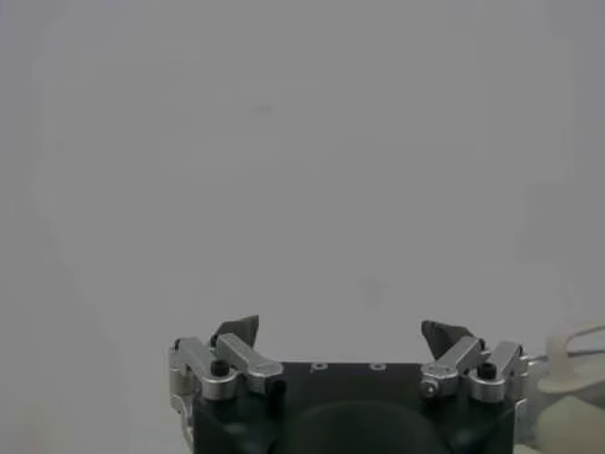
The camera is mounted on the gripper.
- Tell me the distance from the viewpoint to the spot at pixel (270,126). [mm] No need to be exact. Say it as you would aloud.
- six hundred three millimetres
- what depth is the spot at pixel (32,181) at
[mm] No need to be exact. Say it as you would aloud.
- five hundred ninety-two millimetres
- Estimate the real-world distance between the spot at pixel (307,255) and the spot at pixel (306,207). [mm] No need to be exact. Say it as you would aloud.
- sixty-nine millimetres
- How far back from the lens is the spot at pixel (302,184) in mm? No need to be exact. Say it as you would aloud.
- five hundred ninety-four millimetres
